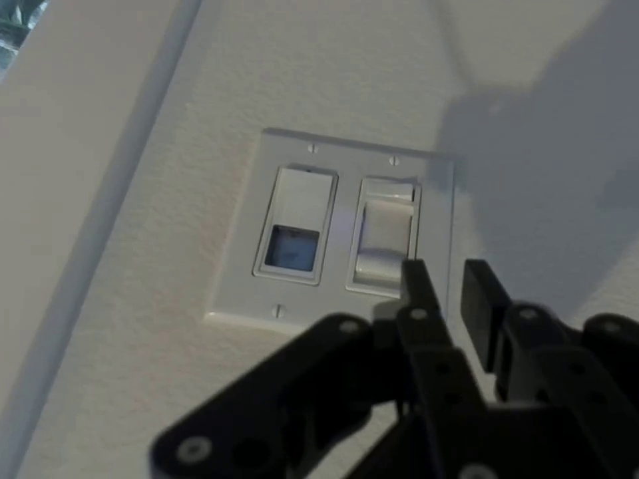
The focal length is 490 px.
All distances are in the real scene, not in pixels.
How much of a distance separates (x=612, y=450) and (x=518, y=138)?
248 millimetres

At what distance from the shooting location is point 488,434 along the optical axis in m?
0.076

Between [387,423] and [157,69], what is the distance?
0.232m

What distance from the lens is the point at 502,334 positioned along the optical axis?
12.9cm

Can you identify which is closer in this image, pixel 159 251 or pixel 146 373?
pixel 146 373

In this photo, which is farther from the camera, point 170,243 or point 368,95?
point 368,95

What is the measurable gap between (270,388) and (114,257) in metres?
0.176

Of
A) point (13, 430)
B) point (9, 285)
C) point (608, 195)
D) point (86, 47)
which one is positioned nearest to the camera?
point (13, 430)

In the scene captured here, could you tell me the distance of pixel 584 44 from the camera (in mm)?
326

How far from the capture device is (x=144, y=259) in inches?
9.77

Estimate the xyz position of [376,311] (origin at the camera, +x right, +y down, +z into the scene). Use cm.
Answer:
(2.7, 3.3, 22.5)

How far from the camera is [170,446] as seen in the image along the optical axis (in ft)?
0.278

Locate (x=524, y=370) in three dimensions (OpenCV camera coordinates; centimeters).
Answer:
(4.7, 3.0, 11.0)

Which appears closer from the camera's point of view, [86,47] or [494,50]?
[86,47]

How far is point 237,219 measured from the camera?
0.252m

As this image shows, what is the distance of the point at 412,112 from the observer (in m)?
0.295

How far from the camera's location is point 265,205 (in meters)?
0.256

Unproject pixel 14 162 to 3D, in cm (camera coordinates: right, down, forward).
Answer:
(-15.2, -3.9, 25.7)

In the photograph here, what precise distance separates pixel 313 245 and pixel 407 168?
0.071m

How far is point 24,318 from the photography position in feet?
0.732

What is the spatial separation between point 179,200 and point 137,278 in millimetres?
46

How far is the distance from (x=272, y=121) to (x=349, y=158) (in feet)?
0.175

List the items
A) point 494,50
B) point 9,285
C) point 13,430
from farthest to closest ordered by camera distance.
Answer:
point 494,50, point 9,285, point 13,430
